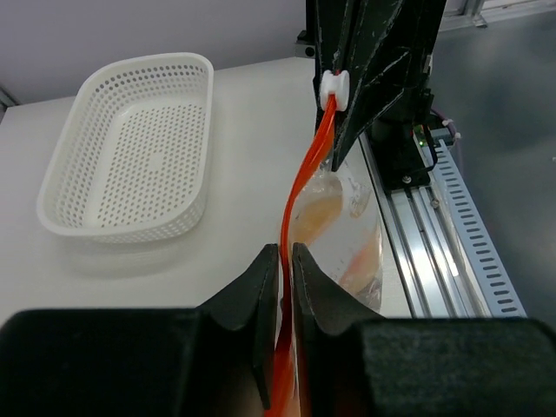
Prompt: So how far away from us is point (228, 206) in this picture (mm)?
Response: ~529 millimeters

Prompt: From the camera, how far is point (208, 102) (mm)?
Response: ~531 millimeters

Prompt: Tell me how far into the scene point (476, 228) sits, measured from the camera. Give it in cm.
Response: ~46.4 centimeters

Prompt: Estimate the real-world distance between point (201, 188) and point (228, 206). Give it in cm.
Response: ~7.1 centimeters

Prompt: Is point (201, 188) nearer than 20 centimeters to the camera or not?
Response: no

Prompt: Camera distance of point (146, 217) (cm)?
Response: ~53.2 centimeters

